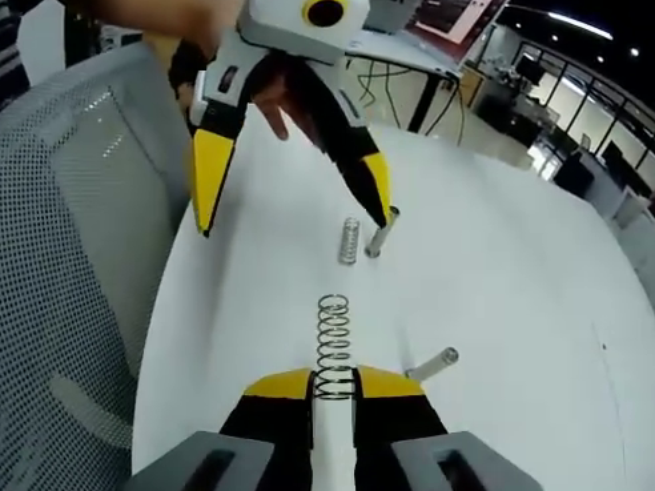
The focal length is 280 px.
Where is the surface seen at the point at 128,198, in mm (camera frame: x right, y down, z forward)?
(-175, -42, 202)

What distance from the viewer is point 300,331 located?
208 millimetres

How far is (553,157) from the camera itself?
142.19 inches

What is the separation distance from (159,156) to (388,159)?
0.328 meters

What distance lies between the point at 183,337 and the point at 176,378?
33 millimetres

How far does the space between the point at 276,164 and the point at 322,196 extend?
81 mm

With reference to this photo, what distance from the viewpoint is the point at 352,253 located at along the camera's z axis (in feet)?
0.877

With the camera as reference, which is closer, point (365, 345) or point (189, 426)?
point (189, 426)

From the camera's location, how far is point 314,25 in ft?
0.435

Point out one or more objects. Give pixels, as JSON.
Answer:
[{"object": "grey mesh chair", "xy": [21, 264]}]

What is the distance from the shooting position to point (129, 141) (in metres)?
0.199

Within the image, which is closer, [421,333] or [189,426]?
[189,426]

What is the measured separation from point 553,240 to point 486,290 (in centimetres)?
29.4

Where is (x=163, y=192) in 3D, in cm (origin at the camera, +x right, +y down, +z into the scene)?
(-16.7, -5.5, 24.9)

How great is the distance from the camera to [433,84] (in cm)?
66.7

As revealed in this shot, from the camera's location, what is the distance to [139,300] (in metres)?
0.203

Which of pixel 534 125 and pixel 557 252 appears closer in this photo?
pixel 557 252

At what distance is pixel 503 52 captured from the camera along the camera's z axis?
3.725 m
